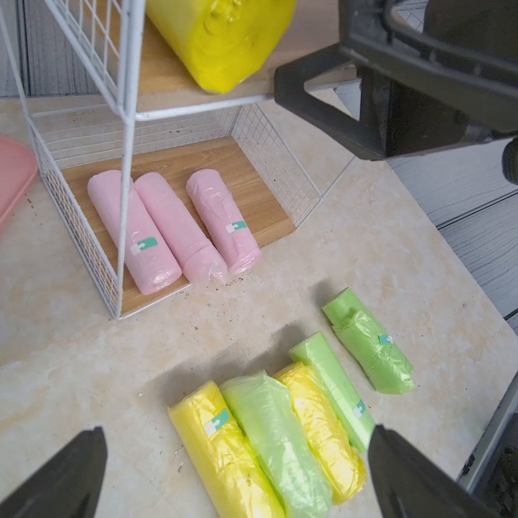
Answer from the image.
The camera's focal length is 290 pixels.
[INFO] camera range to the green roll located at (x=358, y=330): 37.5 centimetres
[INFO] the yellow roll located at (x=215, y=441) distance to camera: 25.8 centimetres
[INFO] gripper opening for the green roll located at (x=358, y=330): 5.1 centimetres
